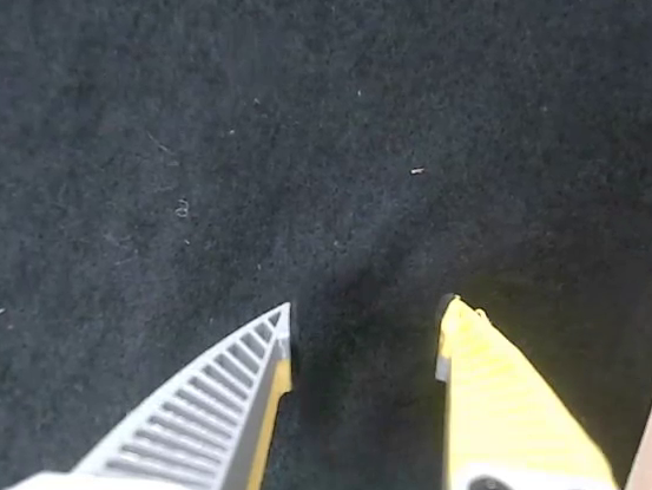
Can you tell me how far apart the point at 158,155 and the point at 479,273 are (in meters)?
0.094

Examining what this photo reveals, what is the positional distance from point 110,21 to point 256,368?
104 millimetres

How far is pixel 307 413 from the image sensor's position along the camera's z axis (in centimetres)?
14.4

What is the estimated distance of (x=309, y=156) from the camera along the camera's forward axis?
148 millimetres

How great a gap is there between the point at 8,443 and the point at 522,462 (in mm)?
129

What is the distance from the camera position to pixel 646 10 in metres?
0.155

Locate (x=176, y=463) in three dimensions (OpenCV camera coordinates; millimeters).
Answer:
(-23, 34, 84)

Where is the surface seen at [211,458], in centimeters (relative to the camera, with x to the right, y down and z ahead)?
(-1.8, 3.4, 8.6)

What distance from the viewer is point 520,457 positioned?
80 millimetres

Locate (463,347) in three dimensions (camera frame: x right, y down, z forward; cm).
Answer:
(2.8, 2.1, 11.1)

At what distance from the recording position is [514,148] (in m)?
0.151

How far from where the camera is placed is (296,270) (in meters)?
0.146

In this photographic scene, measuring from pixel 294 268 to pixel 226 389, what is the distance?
5.0cm

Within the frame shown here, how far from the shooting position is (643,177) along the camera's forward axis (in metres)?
0.153

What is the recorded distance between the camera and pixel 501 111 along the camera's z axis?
0.152 meters

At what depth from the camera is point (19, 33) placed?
0.479 ft

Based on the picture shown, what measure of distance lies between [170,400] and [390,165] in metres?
0.085

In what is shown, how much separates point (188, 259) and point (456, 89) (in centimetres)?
8.8
